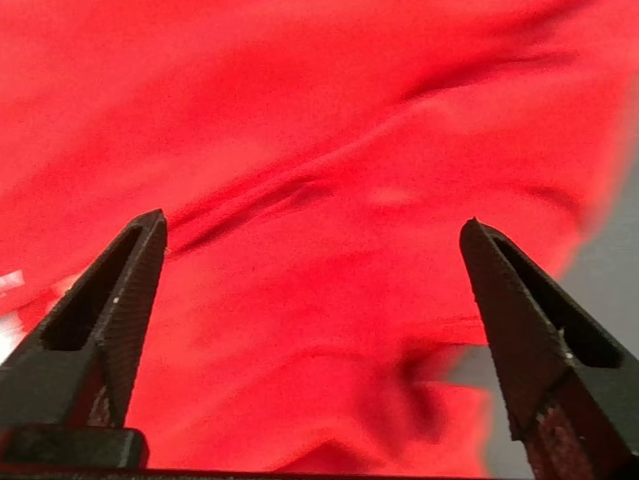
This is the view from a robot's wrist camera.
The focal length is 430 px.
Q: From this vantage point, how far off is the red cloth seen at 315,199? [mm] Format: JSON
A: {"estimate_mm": 166}
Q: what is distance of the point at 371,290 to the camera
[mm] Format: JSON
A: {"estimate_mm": 171}
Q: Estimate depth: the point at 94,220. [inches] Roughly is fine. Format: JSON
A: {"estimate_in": 6}
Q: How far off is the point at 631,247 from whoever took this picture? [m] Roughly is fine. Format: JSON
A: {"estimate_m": 0.18}
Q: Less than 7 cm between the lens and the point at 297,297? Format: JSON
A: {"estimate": false}
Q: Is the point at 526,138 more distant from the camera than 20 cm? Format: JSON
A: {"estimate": false}
